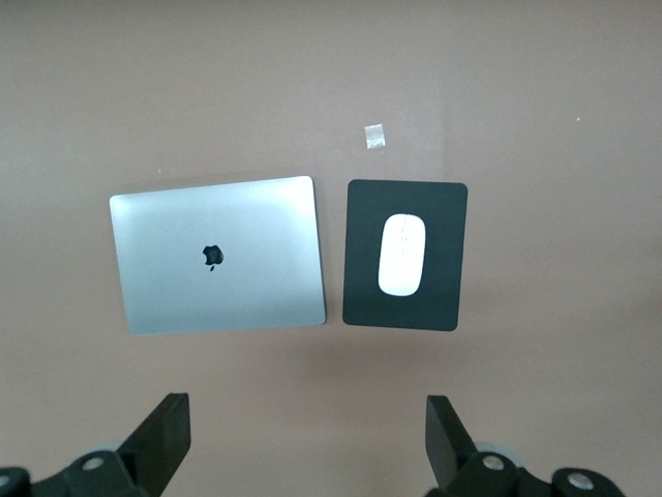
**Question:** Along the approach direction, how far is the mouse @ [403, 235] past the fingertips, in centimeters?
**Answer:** 39.4 centimeters

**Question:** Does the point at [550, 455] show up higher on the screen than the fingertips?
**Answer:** no

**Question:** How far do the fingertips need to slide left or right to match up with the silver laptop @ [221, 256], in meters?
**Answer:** left 0.151 meters

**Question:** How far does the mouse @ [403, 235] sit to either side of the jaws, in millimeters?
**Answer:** right 105 millimeters

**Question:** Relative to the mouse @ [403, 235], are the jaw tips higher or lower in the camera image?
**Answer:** lower

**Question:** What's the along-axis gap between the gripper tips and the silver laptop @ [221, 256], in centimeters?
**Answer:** 41.1 centimeters

